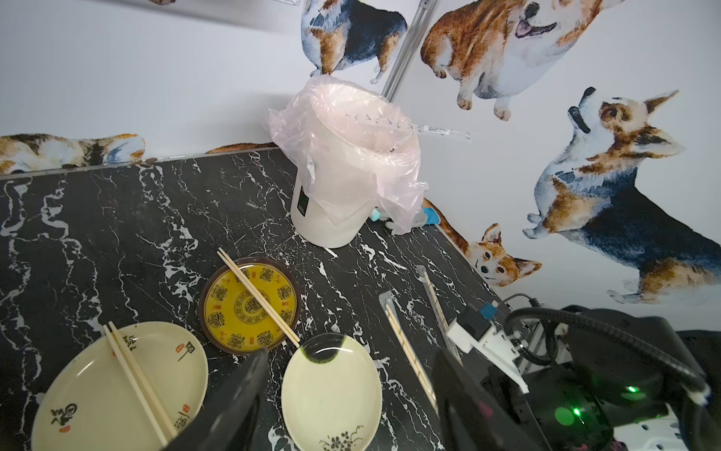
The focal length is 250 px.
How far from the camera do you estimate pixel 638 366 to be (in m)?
0.188

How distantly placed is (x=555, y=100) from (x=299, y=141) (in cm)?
54.1

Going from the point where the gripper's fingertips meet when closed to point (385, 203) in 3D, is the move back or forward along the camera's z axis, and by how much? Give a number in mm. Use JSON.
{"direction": "forward", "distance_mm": 250}

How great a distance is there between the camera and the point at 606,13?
0.448m

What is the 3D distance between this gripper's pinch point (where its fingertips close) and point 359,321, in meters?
0.375

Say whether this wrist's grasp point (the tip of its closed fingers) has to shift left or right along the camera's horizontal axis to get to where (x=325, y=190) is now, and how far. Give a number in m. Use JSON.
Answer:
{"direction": "left", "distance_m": 0.039}

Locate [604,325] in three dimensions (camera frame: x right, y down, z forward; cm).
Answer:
(21.1, 8.2, 21.0)

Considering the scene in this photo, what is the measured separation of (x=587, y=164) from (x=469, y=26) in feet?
1.307

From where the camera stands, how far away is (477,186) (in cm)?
68.4

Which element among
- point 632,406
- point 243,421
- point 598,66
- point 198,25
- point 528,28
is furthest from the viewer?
point 528,28

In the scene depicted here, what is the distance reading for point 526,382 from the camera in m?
0.271

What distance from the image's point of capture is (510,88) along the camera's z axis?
58.0cm

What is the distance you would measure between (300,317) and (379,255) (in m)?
0.223

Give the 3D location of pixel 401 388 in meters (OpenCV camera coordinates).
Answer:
(0.078, 0.254, 0.407)

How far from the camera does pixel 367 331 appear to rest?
0.446 meters

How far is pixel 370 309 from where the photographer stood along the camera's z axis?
47.5 cm

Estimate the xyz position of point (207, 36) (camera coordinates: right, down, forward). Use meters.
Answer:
(-0.261, -0.309, 0.453)

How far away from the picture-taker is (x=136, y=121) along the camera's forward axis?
47.5cm

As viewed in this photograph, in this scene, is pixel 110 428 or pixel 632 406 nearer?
pixel 632 406

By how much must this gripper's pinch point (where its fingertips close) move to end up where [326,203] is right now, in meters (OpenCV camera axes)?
(-0.039, -0.074, 0.272)

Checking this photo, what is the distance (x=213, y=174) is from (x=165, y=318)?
11.37 inches

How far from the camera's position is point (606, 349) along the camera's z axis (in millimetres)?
203

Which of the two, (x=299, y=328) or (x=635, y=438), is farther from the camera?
(x=299, y=328)

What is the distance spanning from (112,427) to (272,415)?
166 millimetres

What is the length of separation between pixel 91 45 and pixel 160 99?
0.106 m

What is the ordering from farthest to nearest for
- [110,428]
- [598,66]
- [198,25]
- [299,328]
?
[598,66] > [198,25] > [299,328] > [110,428]

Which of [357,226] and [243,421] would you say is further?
[357,226]
